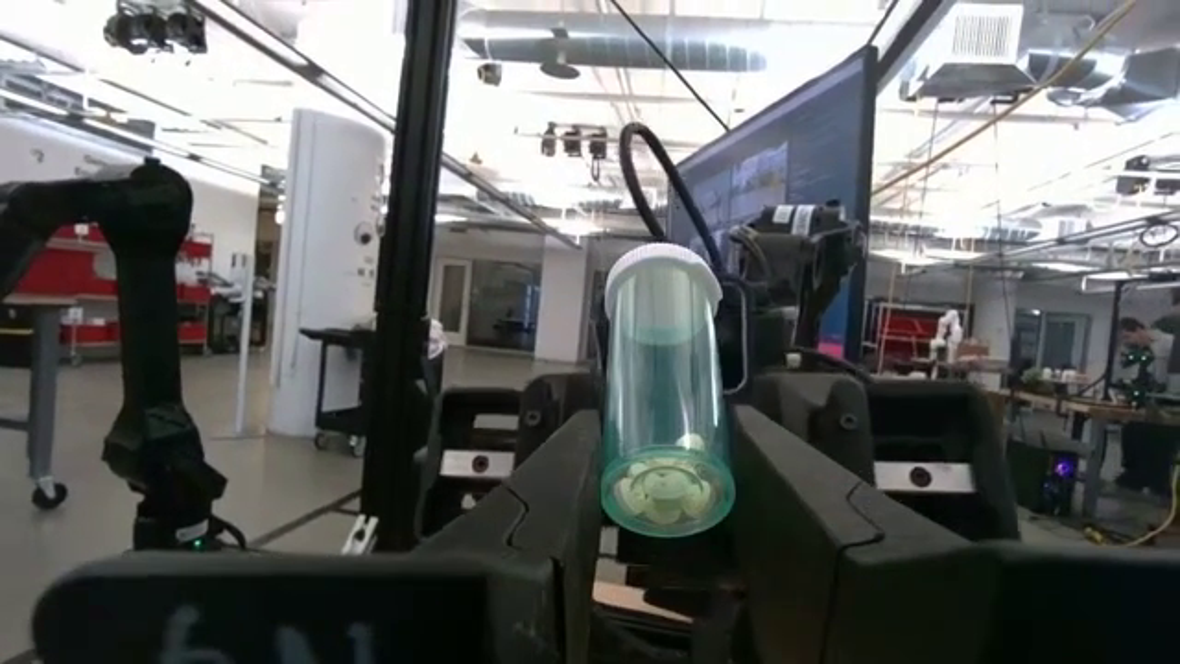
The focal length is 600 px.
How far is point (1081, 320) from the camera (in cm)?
445.0
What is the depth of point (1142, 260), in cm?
450.2
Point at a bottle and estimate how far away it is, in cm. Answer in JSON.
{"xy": [666, 426], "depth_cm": 9.5}
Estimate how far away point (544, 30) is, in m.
3.296
